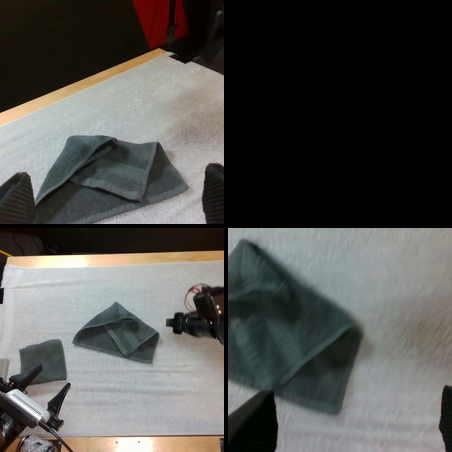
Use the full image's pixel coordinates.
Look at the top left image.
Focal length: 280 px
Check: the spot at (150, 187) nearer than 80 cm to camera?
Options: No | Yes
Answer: Yes
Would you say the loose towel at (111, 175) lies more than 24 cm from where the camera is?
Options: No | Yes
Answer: Yes
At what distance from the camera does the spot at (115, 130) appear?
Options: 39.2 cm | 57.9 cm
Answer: 57.9 cm
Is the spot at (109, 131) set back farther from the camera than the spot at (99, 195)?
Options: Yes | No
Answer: Yes
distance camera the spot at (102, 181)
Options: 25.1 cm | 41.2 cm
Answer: 41.2 cm
